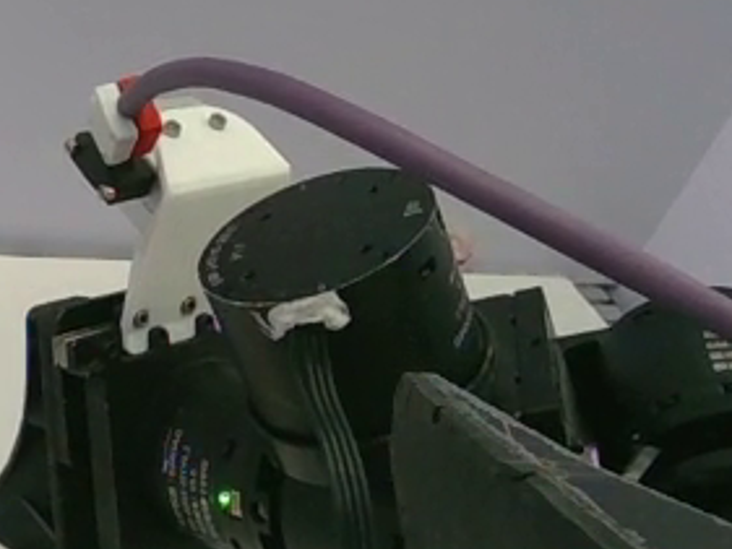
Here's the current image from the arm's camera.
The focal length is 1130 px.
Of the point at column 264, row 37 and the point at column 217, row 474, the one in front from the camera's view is the point at column 217, row 474.
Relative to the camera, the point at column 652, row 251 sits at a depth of 121cm.
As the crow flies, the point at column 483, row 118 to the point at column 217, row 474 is 73cm.
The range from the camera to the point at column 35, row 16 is 75cm.
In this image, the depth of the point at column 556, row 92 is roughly 102cm.
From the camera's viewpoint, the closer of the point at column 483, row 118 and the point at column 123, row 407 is the point at column 123, row 407.
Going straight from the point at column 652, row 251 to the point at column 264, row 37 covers 52cm.
